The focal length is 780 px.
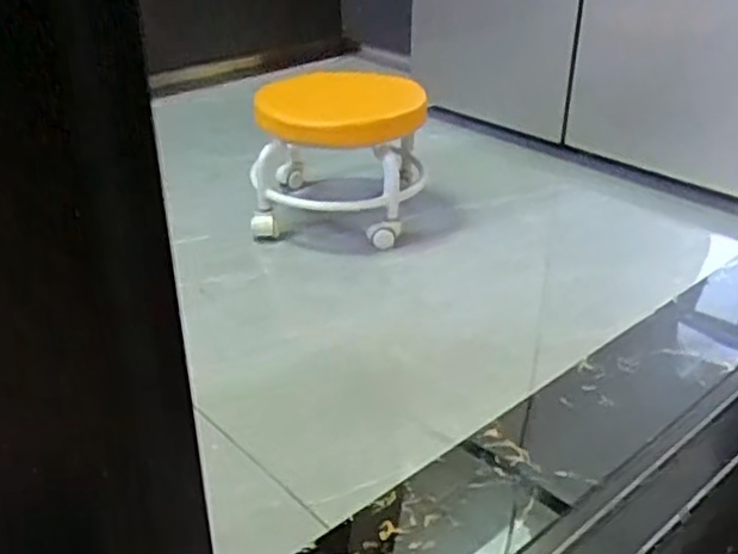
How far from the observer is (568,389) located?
830 millimetres

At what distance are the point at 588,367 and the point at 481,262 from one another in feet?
1.013

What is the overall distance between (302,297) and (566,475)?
1.531 feet

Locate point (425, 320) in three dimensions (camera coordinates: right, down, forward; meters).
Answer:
(0.073, 0.057, 1.021)

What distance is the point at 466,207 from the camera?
1228 mm

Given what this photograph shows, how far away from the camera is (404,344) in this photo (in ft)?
3.230

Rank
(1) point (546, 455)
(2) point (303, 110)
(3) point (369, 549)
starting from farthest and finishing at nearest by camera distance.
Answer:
(2) point (303, 110), (1) point (546, 455), (3) point (369, 549)

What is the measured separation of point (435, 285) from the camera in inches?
42.40

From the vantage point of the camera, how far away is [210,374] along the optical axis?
34.69 inches

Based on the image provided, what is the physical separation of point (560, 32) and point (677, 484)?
1159mm

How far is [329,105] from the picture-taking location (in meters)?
1.200

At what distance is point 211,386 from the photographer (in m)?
0.864

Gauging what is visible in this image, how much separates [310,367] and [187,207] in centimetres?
52.0

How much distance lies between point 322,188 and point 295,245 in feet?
0.773

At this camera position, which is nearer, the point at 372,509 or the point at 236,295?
the point at 372,509

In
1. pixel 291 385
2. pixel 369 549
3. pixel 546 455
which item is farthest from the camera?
pixel 291 385

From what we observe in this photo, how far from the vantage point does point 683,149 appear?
1.152 m

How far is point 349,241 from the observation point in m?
1.155

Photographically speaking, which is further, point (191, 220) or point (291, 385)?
point (191, 220)

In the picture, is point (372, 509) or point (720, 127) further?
point (720, 127)

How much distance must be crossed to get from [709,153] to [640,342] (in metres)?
0.403

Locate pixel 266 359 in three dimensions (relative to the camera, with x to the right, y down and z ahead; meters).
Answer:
(-0.123, 0.099, 0.931)

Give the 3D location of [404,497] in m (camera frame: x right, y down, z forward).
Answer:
(0.032, 0.196, 0.698)
